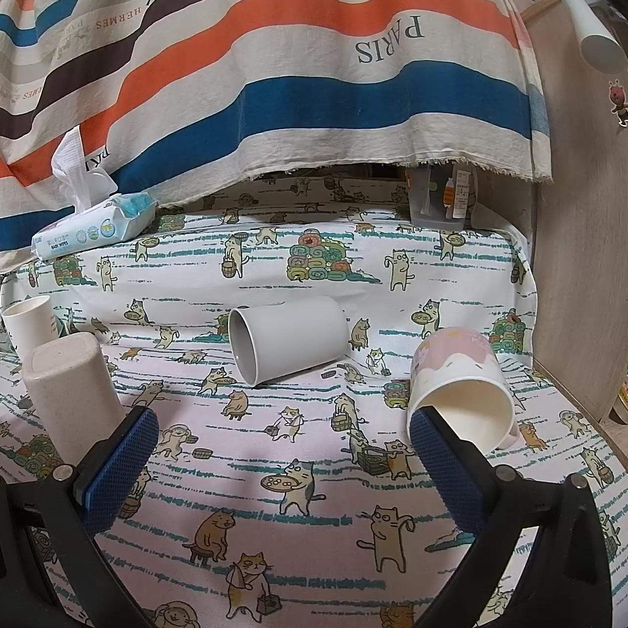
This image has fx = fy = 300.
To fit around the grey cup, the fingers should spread 2.8 in.
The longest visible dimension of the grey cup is 5.2 in.
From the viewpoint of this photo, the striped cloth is 9.8 in away.
